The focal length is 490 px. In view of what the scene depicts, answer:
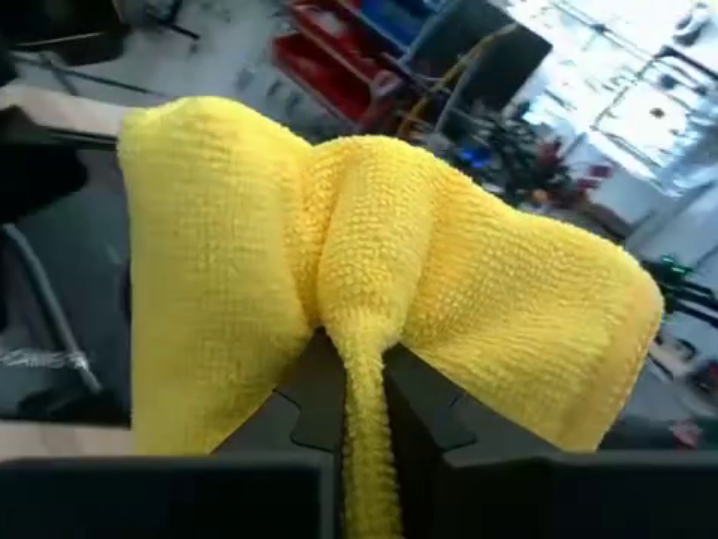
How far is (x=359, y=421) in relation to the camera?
81 mm

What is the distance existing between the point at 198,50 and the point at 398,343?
337.5cm

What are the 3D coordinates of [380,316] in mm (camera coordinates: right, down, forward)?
(4, 9, 91)

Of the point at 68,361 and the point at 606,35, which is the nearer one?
the point at 68,361

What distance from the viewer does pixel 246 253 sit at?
0.096 meters

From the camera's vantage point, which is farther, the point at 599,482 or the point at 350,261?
the point at 350,261

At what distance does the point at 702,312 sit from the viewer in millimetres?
1742

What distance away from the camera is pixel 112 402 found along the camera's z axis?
316 mm

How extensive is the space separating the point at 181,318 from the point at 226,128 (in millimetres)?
41

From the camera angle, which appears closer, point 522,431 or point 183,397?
point 522,431

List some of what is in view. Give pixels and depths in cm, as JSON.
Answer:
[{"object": "microfiber cloth", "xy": [389, 285], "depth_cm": 9.4}]

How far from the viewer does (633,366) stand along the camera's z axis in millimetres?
105

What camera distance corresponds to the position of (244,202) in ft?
0.318

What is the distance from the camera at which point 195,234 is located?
9.7cm

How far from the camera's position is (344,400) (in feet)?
0.242

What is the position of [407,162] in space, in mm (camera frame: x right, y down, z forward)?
(10, -23, 107)

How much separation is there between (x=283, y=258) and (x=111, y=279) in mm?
355

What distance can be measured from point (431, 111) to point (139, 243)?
3.033 m
